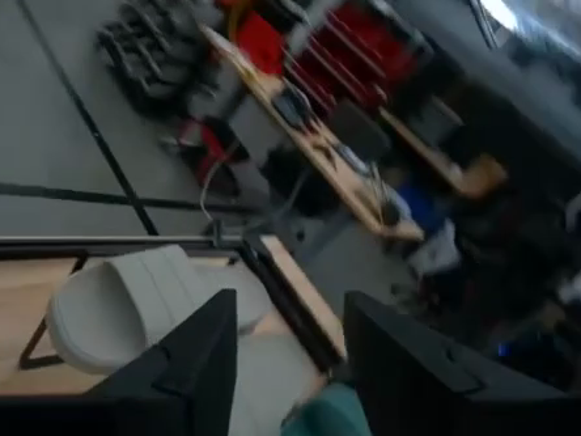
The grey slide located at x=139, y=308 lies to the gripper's left.
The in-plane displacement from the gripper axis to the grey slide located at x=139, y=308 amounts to 10.3 centimetres left and 11.4 centimetres down.
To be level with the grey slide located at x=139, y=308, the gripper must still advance 20.6 centimetres.
